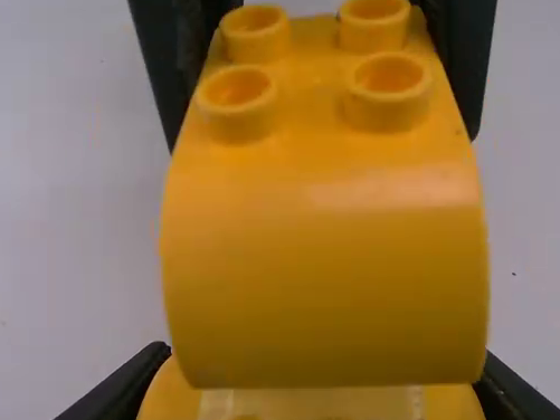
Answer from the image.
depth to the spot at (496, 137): 14.0 centimetres
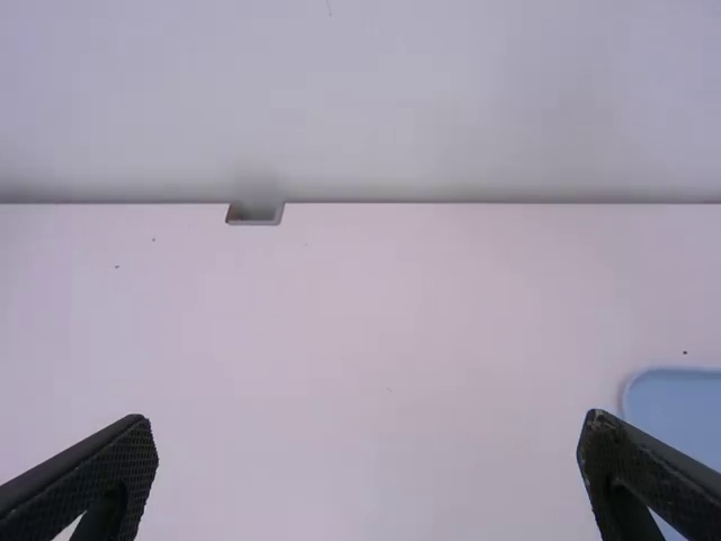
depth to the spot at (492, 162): 45.4 centimetres
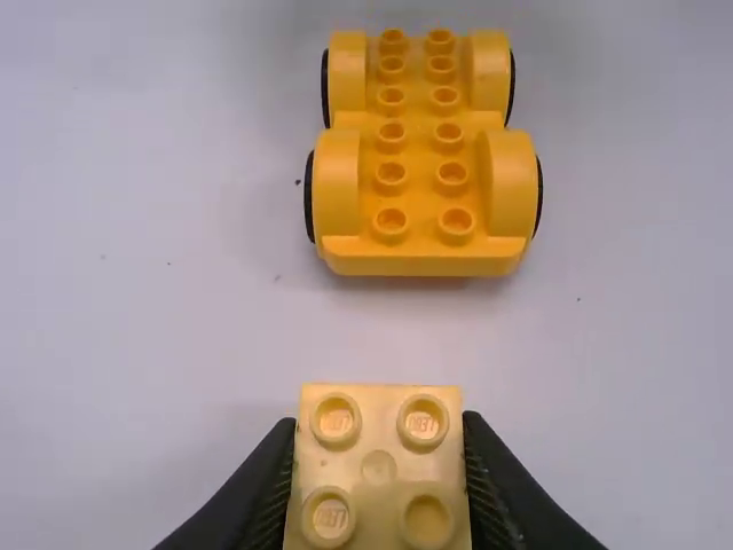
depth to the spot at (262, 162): 15.5 centimetres
